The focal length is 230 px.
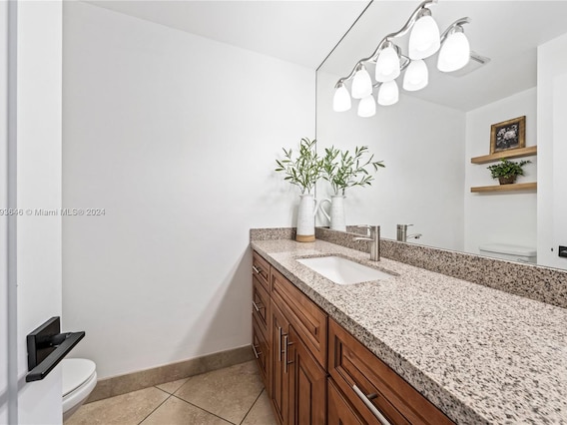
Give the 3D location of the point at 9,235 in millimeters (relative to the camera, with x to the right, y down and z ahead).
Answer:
(-440, 38, 405)

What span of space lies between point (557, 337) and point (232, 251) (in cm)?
161

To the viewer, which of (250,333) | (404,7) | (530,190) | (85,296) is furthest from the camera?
(250,333)

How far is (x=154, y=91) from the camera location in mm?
1571

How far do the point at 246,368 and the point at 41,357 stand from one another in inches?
60.0

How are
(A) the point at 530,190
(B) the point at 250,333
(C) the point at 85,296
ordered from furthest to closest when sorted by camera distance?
(B) the point at 250,333, (C) the point at 85,296, (A) the point at 530,190

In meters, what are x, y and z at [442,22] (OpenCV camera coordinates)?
(0.72, -0.85, 1.00)

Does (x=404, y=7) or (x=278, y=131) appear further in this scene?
(x=278, y=131)

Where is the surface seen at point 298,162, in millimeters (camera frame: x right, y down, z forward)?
(135, -411, 1892)

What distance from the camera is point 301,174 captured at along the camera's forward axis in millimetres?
1859

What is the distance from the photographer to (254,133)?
1.81m

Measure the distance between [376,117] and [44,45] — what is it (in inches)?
56.4

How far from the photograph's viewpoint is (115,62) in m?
1.49

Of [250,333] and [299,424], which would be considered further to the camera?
[250,333]

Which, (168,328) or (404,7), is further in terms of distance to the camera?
(168,328)

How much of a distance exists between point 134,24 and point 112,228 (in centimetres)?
129

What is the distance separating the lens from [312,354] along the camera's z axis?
2.49ft

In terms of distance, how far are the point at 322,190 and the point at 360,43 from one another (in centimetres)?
103

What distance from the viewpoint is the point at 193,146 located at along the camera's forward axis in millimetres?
1657

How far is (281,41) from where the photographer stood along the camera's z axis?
5.54 feet

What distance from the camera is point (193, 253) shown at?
1.67 meters

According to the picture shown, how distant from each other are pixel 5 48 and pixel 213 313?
165 centimetres

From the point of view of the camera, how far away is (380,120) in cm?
139
